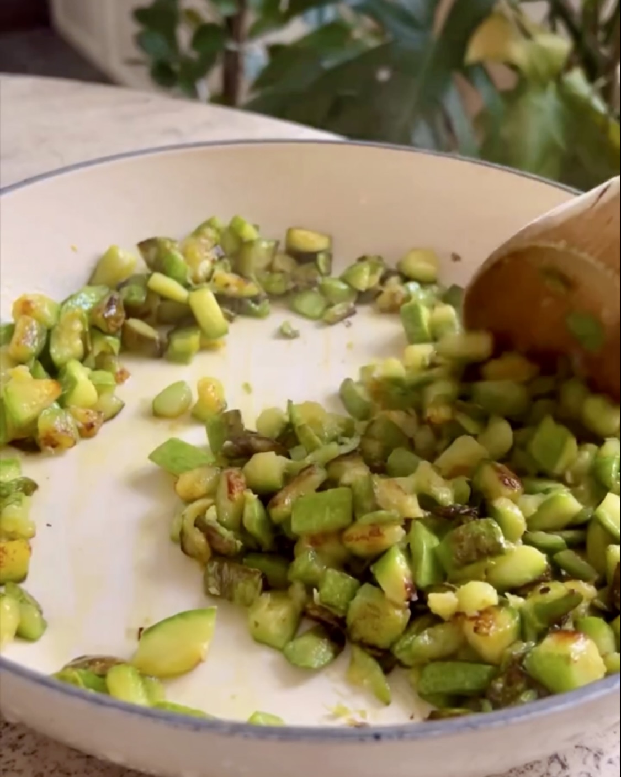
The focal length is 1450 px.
depth of the diced zucchini at column 175, row 643: 0.465 m
the spot at column 196, row 477 range from camera: 0.517 m
the spot at column 128, row 524 camera depth: 0.513 m
distance the spot at column 128, row 524 to the diced zucchini at column 175, row 643: 0.062 m
the spot at column 182, row 582 depth: 0.495 m
the spot at column 196, row 477 to the spot at column 182, row 582 straight line: 0.041 m
the spot at column 432, row 653 depth value: 0.468 m
